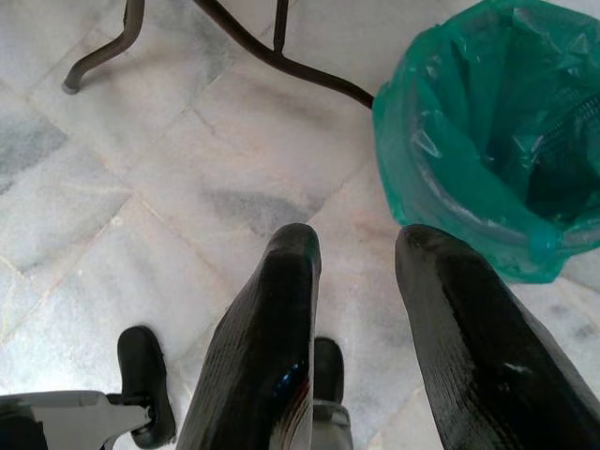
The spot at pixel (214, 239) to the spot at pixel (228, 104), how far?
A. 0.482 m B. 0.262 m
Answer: B.
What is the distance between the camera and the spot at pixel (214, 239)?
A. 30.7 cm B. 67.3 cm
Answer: B.
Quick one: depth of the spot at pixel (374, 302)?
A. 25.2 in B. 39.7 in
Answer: A.
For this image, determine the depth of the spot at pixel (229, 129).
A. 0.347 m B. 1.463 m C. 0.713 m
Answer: C.
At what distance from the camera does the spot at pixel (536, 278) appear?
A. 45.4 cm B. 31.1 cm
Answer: A.
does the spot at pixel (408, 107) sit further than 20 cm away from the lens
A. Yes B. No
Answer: A.
